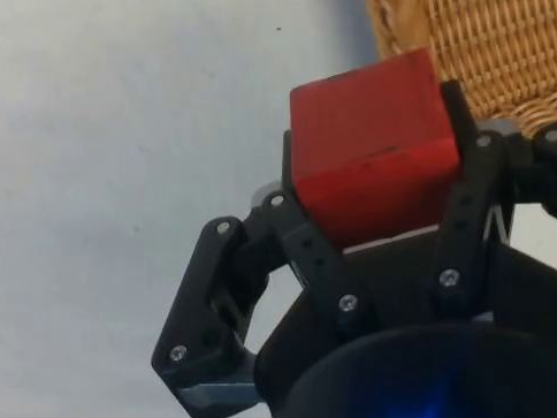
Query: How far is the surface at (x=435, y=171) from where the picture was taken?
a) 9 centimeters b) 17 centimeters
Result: b
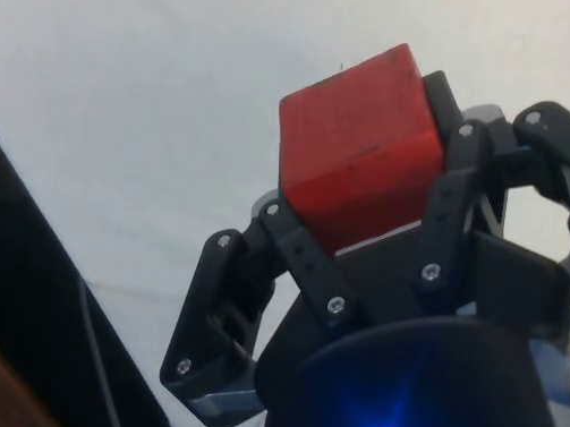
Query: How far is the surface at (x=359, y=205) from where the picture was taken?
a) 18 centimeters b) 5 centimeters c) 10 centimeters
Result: a
